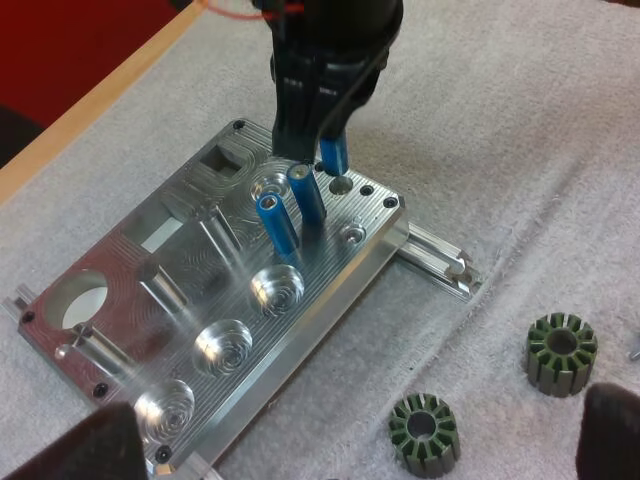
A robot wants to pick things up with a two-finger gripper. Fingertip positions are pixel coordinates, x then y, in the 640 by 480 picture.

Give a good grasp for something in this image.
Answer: [[256, 219], [303, 243]]

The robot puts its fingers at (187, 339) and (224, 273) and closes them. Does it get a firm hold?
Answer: No

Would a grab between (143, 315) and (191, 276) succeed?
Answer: Yes

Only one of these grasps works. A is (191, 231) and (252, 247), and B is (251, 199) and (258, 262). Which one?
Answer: A

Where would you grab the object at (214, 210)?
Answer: [[194, 262], [252, 217]]

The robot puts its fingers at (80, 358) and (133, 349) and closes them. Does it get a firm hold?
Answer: Yes

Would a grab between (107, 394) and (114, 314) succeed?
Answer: Yes

